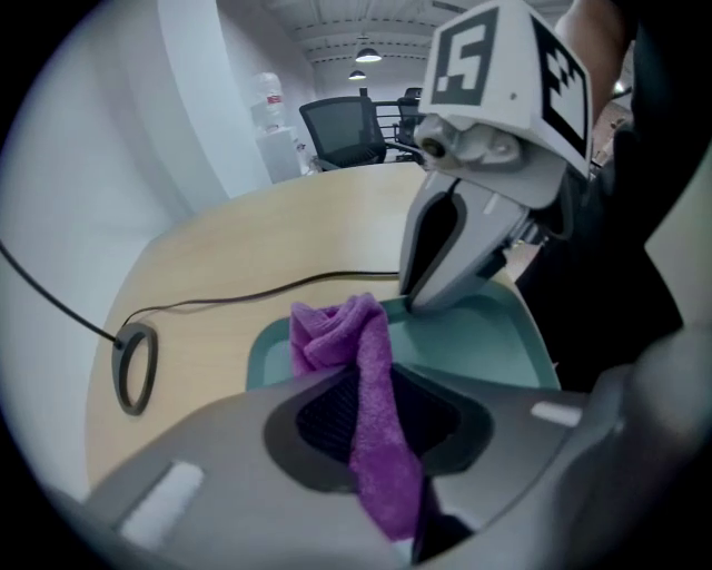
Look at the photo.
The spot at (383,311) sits 0.128 metres from the camera.
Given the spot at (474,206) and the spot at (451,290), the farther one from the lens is the spot at (451,290).
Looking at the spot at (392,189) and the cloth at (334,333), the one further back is the spot at (392,189).
